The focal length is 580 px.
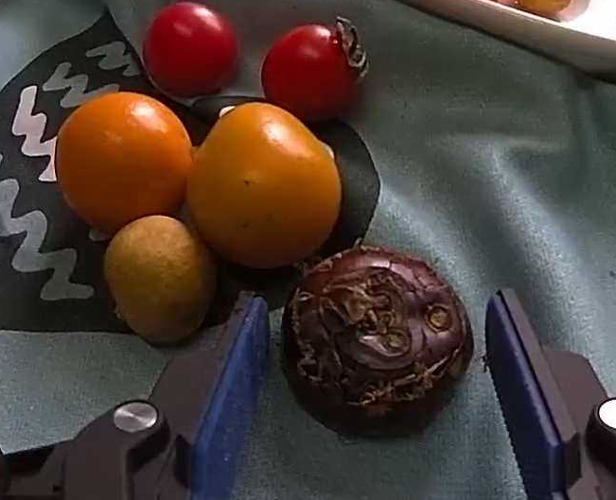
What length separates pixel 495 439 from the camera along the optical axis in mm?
120

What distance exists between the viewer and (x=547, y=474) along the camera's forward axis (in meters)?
0.07

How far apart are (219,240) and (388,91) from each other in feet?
0.25

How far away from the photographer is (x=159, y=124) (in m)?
0.14

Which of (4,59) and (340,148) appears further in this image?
(4,59)

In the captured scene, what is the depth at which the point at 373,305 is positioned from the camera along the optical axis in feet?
0.40

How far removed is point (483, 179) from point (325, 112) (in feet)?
0.16

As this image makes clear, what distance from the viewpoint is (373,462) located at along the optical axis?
0.12 metres

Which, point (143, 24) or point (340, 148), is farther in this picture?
point (143, 24)

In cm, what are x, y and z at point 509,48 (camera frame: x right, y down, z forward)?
(6.1, -6.0, 16.1)

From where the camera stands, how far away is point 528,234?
0.450ft

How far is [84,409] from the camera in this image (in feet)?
0.42

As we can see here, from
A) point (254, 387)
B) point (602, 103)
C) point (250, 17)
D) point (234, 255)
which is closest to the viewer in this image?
point (254, 387)

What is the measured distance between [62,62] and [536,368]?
0.19 m

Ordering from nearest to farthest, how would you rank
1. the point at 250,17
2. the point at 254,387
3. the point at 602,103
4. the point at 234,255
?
the point at 254,387
the point at 234,255
the point at 602,103
the point at 250,17

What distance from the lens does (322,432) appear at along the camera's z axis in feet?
0.42

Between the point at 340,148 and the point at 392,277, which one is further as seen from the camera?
the point at 340,148

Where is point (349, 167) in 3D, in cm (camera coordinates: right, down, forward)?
(1.1, -2.3, 15.9)

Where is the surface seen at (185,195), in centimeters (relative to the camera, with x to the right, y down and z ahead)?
(-3.0, -1.3, 14.2)

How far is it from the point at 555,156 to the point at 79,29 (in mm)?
185

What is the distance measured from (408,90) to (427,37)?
0.02 m

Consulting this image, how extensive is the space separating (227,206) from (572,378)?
82 mm

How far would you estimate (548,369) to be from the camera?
89 millimetres
